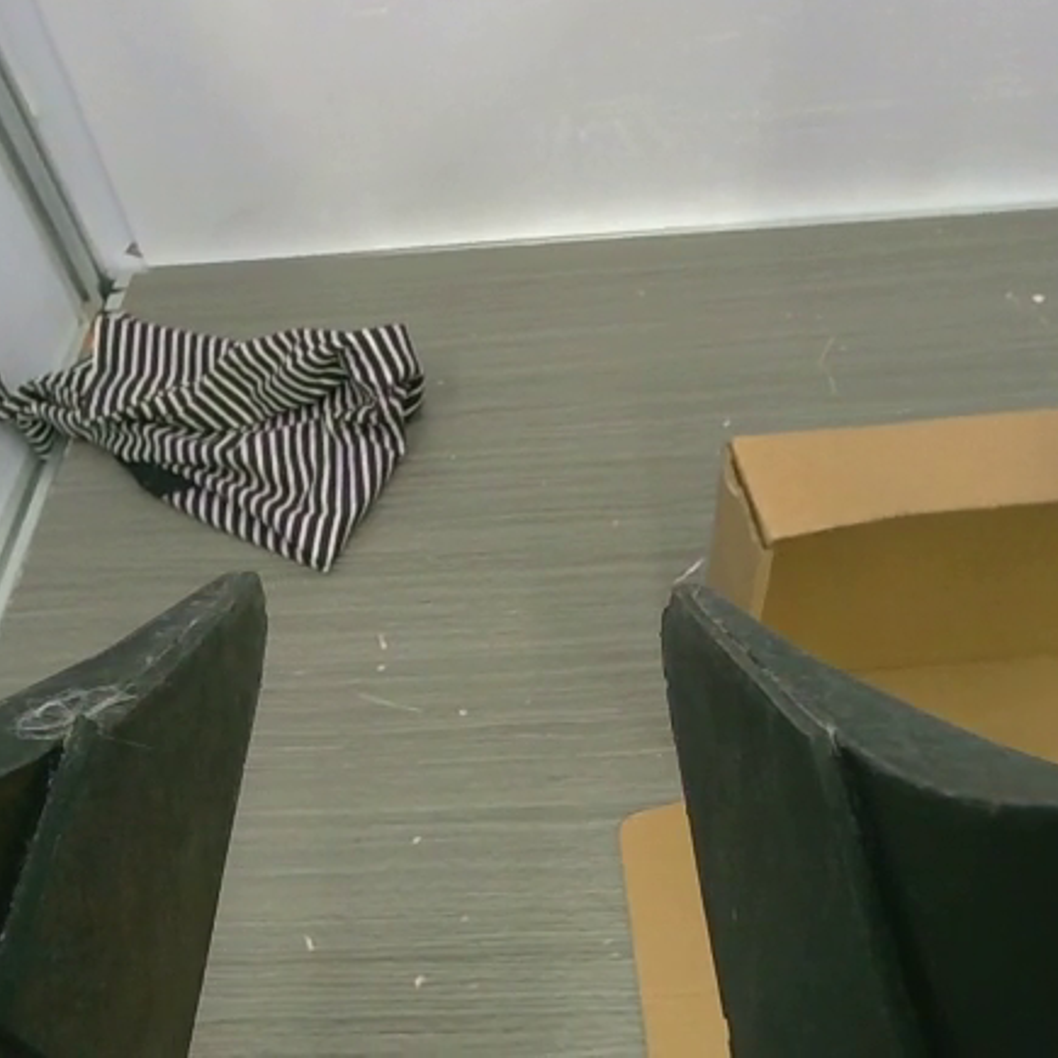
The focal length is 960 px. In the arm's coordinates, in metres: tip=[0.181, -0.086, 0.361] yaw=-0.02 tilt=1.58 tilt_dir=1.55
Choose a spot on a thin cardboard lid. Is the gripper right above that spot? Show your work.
Thin cardboard lid: at (820, 480)
Where the gripper would land: (525, 1028)
Offset right in the image ≈ 0.125 m
Offset up in the image ≈ 0.154 m
Image right, in the arm's axes = (cos(yaw), sin(yaw)) = (cos(-0.02), sin(-0.02)) = (1.000, -0.020)
Image up, in the arm's axes = (-sin(yaw), cos(yaw)) = (0.020, 1.000)
Move = offset right · image right + offset up · image up = 0.125 · (1.000, -0.020) + 0.154 · (0.020, 1.000) = (0.128, 0.151) m
New position = tip + move = (0.181, -0.086) + (0.128, 0.151) = (0.309, 0.065) m
Length of the move = √(0.128² + 0.151²) = 0.198 m
Lined up (within 0.02 m)? 0.198 ≥ 0.02, so no
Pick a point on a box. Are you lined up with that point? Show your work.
Box: at (1027, 572)
Where the gripper would land: (525, 1028)
Offset right in the image ≈ 0.248 m
Offset up in the image ≈ 0.173 m
Image right, in the arm's axes = (cos(yaw), sin(yaw)) = (cos(-0.02), sin(-0.02)) = (1.000, -0.020)
Image up, in the arm's axes = (-sin(yaw), cos(yaw)) = (0.020, 1.000)
Move = offset right · image right + offset up · image up = 0.248 · (1.000, -0.020) + 0.173 · (0.020, 1.000) = (0.251, 0.168) m
New position = tip + move = (0.181, -0.086) + (0.251, 0.168) = (0.432, 0.082) m
Length of the move = √(0.251² + 0.168²) = 0.302 m
Lined up (within 0.02 m)? 0.302 ≥ 0.02, so no
